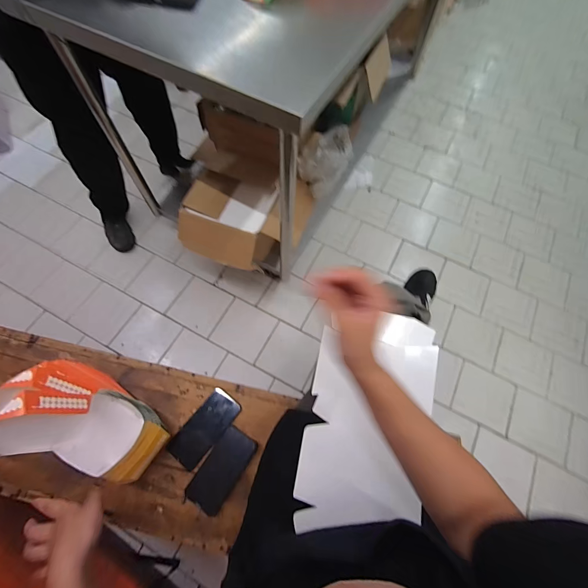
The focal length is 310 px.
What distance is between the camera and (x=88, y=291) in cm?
126.4

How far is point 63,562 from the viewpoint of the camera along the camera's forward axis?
354 millimetres

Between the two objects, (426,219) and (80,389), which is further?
(426,219)

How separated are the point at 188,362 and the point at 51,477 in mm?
567

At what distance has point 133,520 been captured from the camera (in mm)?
586

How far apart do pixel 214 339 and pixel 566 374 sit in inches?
53.31

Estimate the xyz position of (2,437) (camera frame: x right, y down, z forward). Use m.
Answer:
(-0.418, 0.207, 0.444)

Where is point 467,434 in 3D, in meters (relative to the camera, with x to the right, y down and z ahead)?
(0.608, 0.492, 1.081)

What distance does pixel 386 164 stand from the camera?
1537 millimetres

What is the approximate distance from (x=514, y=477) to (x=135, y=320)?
1.461 metres

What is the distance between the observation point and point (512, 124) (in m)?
1.780

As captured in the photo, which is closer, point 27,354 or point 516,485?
point 27,354

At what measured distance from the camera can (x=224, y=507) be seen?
0.600 metres

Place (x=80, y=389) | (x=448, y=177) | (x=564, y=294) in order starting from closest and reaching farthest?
(x=80, y=389) → (x=564, y=294) → (x=448, y=177)

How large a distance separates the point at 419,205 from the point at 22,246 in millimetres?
1837

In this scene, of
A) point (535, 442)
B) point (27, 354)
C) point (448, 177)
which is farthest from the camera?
point (448, 177)

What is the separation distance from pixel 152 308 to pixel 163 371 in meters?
0.633

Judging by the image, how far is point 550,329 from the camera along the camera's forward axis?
1.252m

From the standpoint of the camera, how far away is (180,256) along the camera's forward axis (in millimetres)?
1345

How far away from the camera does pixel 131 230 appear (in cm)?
138.1

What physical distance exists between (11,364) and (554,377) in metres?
1.707

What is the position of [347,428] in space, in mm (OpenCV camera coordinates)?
(85, 212, 486)

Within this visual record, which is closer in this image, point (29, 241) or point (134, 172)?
point (134, 172)
